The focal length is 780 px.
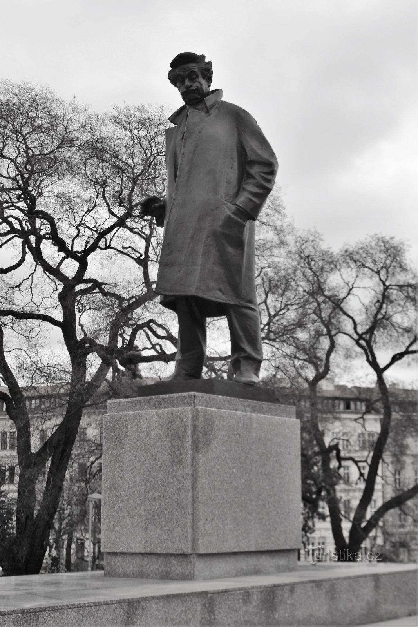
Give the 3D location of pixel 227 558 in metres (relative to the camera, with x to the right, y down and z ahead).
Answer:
(0.13, 1.64, 5.22)

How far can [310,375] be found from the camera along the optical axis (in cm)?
2255

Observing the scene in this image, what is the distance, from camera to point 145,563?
5.23 metres

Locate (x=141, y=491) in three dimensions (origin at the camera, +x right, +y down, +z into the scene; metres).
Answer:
(-0.46, 1.22, 5.34)

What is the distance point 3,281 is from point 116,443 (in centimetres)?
1527

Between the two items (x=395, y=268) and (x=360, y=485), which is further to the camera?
(x=360, y=485)

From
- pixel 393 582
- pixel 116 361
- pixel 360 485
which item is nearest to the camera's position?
pixel 393 582

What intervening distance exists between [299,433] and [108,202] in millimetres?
15857

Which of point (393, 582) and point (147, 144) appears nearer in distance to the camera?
point (393, 582)

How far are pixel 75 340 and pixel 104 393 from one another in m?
1.76

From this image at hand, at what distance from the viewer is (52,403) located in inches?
731

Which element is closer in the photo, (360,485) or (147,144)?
(147,144)

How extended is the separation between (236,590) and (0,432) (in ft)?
57.2

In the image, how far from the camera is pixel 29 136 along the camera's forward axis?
19484mm

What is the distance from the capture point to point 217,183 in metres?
5.88

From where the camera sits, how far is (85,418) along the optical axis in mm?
20953

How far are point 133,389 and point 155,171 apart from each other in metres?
6.00

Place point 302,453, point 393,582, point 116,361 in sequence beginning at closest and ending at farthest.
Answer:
point 393,582
point 116,361
point 302,453

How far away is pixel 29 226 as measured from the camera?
2053cm

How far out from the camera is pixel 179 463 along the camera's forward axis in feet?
17.0

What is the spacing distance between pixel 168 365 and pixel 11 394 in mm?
3976

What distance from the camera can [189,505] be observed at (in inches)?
199

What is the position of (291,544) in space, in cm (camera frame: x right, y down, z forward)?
(62, 173, 583)
